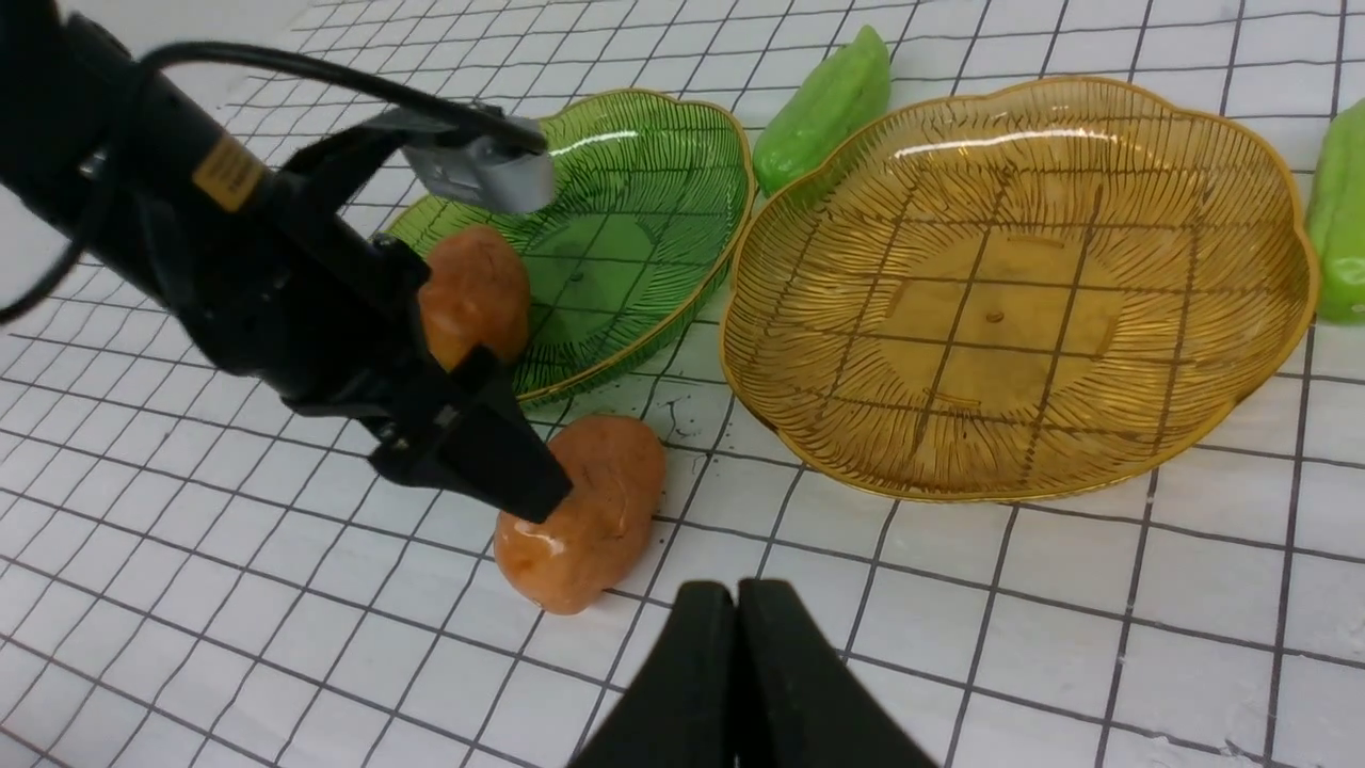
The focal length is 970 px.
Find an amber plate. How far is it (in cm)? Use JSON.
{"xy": [1026, 281], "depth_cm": 46.8}
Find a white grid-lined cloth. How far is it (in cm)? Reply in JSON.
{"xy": [268, 617], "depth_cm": 51.8}
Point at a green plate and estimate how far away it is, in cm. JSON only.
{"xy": [623, 246], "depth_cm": 59.1}
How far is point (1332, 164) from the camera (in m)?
0.40
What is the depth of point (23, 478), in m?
0.70
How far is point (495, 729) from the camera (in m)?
0.42
